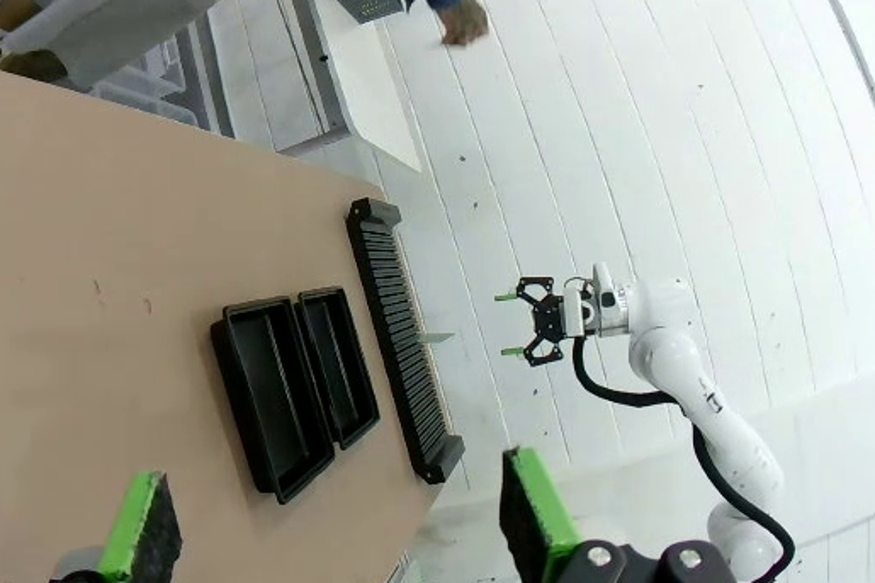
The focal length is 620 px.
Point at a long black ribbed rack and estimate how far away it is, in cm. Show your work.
Location: (434, 449)
Edge pixels: (367, 199), (444, 479)
Size in pixels = √((444 − 367)² + (479 − 199)²) = 290 px
True size ≈ 47.7 cm
Depth = focal length × true size / size in pixels = 620 × 47.7 / 290 = 102.0 cm
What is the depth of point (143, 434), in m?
0.440
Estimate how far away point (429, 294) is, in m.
2.144
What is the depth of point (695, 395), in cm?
83.3
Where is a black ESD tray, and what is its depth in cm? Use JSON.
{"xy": [257, 339], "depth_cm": 63.5}
